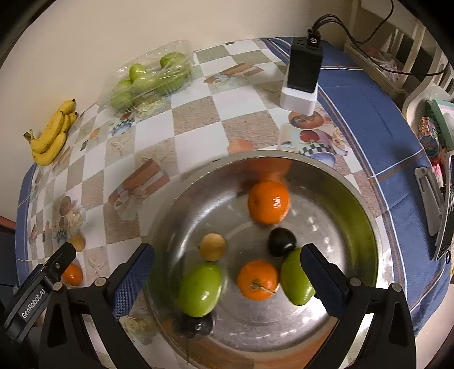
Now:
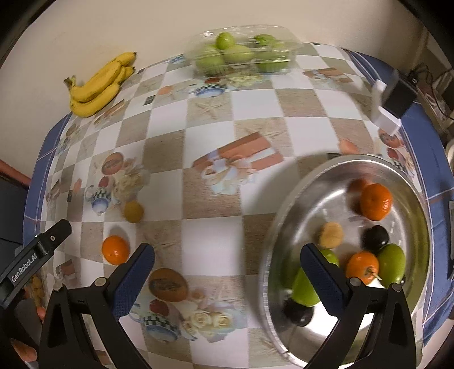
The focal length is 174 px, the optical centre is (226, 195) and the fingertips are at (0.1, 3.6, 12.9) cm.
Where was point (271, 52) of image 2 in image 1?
[167, 72]
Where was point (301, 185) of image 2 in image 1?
[169, 203]
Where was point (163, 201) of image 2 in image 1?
[94, 232]
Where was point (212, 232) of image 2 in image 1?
[124, 253]
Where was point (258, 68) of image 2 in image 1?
[159, 92]
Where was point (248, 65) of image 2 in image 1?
[154, 91]
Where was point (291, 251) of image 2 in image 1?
[180, 265]
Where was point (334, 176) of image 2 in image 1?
[213, 184]
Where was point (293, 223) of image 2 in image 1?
[173, 240]
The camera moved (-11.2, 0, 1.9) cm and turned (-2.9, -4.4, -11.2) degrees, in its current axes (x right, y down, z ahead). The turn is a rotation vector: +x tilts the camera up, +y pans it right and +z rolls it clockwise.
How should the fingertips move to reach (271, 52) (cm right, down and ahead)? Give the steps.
In image 1: (167, 72)
Lens distortion: too large to triangulate
Depth ≈ 18.8 cm
Right of the camera ≈ 6.7 cm
Down from the camera ≈ -21.4 cm
Offset = (right, down, depth) - fingertips = (6.7, -21.4, 18.8) - (0.1, 3.6, 12.9) = (6.6, -25.0, 5.9) cm
Would closing now pinch that exact spot? no
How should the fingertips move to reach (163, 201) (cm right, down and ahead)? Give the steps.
In image 1: (94, 232)
Lens distortion: too large to triangulate
Depth ≈ 20.0 cm
Right of the camera ≈ -7.6 cm
Down from the camera ≈ 0.8 cm
Offset = (right, down, depth) - fingertips = (-7.6, 0.8, 20.0) - (0.1, 3.6, 12.9) = (-7.7, -2.8, 7.1) cm
Would closing now pinch that exact spot? no
